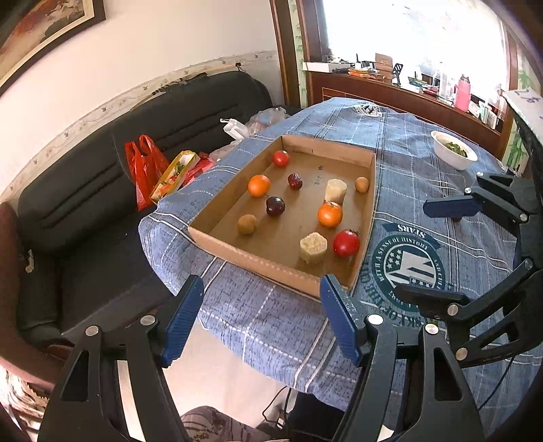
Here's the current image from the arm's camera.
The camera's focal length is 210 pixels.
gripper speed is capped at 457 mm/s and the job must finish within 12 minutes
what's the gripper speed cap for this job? 457 mm/s
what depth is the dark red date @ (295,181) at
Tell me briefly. That's 0.330 m.
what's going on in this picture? a black robot arm and gripper are by a table with a patterned cloth and an open box of round fruit-like things, with a black sofa behind it.
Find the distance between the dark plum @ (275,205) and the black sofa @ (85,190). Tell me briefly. Around 1.126 m.
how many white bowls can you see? there's one white bowl.
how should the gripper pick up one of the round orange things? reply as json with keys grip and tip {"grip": "gentle, from both sides", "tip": "close slowly so it doesn't roll or bruise, then lift straight up"}
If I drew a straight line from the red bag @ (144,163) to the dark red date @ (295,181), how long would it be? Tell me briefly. Close to 0.865 m.
